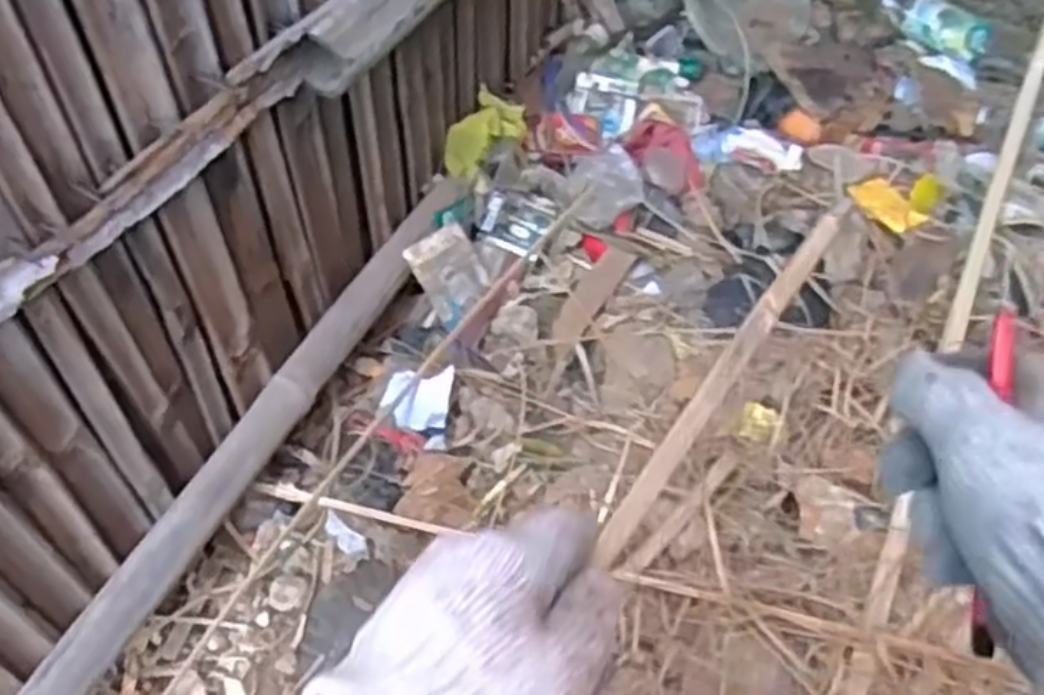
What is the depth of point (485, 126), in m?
1.066
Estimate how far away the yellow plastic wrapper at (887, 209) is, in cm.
109.0
